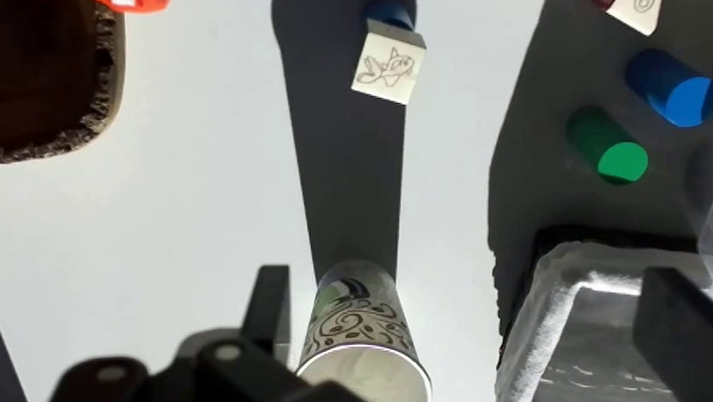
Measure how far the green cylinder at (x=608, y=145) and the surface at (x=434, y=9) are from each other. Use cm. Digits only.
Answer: 13
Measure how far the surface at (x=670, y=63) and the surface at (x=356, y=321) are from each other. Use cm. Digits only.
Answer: 24
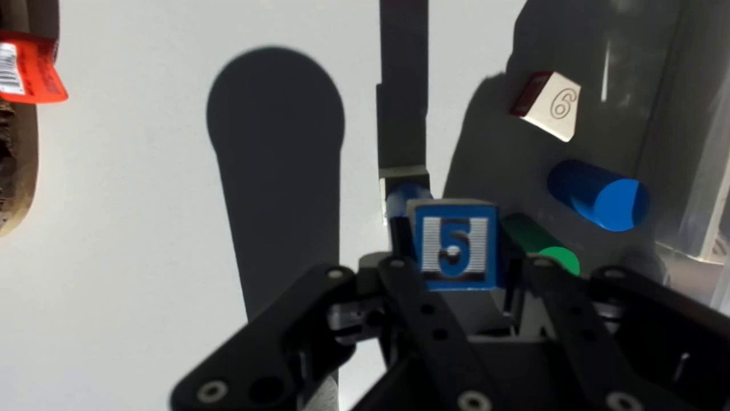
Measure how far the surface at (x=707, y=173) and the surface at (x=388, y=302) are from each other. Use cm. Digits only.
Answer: 19
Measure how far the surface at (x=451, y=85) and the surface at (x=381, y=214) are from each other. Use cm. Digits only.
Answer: 9
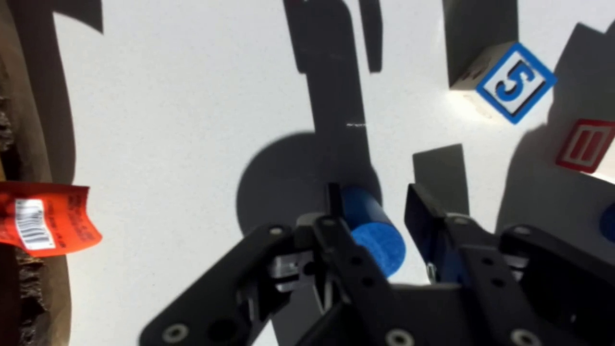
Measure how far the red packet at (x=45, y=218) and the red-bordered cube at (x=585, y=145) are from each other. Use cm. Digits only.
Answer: 26
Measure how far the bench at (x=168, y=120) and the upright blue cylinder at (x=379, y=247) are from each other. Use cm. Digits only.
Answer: 13
